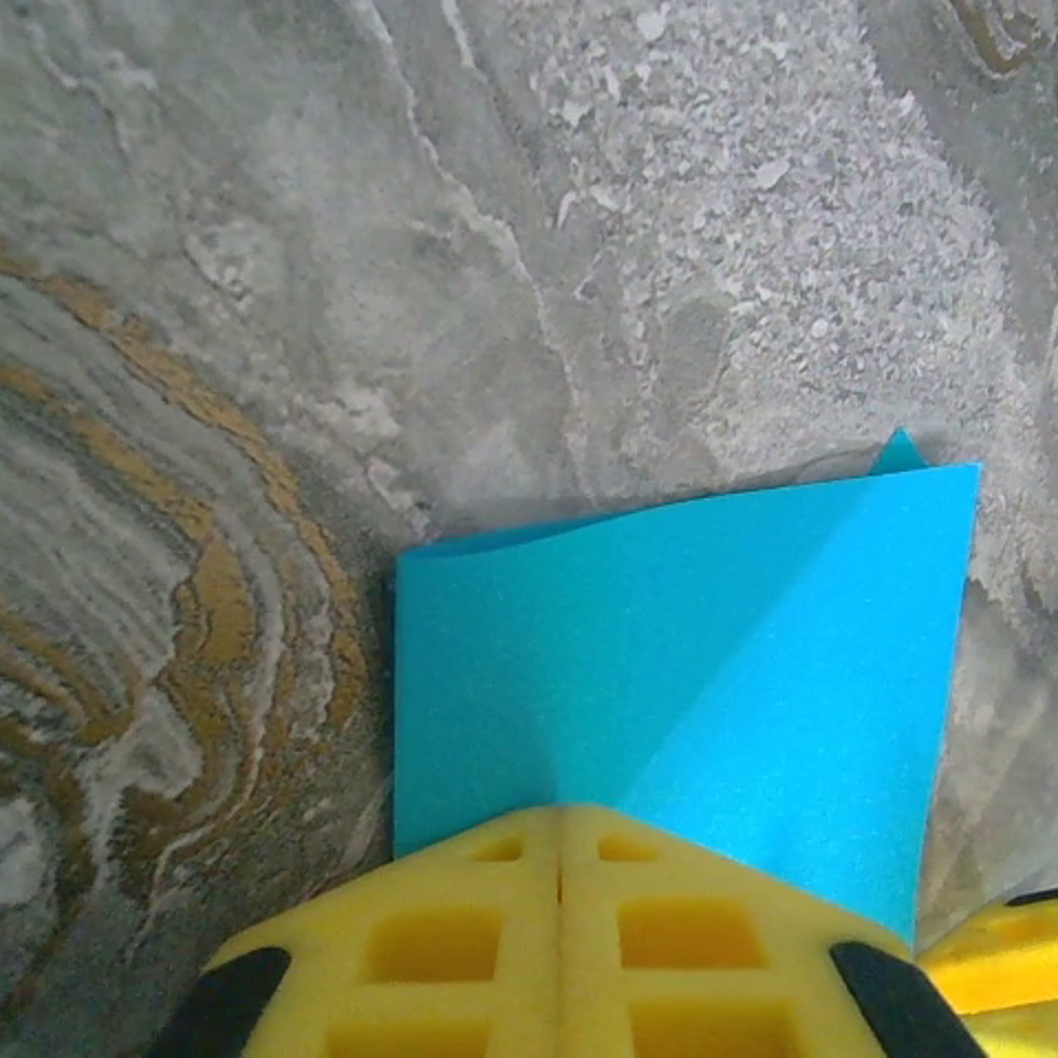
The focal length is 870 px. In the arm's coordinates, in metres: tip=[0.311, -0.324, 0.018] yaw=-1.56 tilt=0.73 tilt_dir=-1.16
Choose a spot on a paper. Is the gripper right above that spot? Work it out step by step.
Paper: at (706, 662)
Going straight down, the gripper lands at: (541, 848)
Gap right in the image ≈ 0.024 m
Gap up in the image ≈ 0.017 m
Image right, in the arm's axes = (cos(yaw), sin(yaw)) = (cos(-1.56), sin(-1.56)) = (0.011, -1.000)
Image up, in the arm's axes = (-sin(yaw), cos(yaw)) = (1.000, 0.011)
Move = gap right × image right + gap up × image up = 0.024 × (0.011, -1.000) + 0.017 × (1.000, 0.011) = (0.017, -0.024) m
Target = tip + move = (0.311, -0.324) + (0.017, -0.024) = (0.328, -0.348) m
Length of the move = √(0.017² + (-0.024)²) = 0.029 m
Lined up (within 0.02 m)? 0.029 ≥ 0.02, so no
